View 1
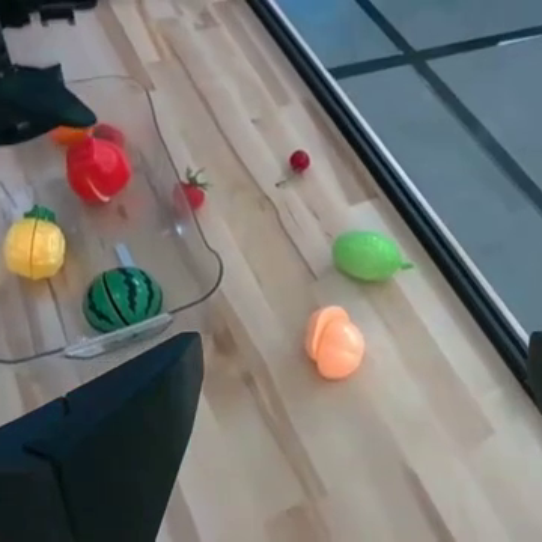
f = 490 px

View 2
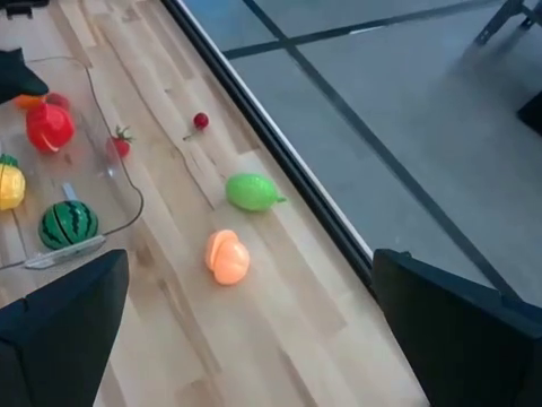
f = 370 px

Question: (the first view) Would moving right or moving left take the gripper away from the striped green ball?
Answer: right

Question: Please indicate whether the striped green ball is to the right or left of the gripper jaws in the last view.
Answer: left

